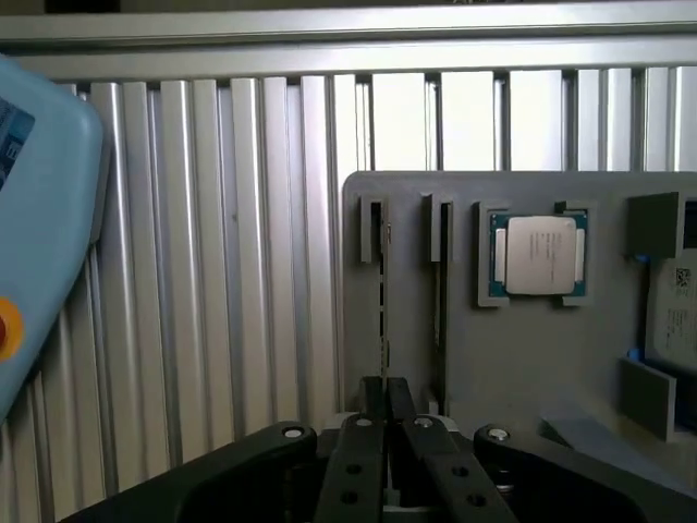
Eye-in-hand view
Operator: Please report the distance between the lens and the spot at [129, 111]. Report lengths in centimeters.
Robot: Around 24.6 cm
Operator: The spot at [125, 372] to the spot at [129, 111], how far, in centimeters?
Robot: Around 15.3 cm
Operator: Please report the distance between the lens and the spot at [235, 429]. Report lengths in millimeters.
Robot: Around 255 mm
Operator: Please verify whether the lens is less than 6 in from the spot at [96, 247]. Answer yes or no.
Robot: No
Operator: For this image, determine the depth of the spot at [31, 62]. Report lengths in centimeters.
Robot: Around 24.5 cm
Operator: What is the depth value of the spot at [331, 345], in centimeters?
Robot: Around 25.3 cm
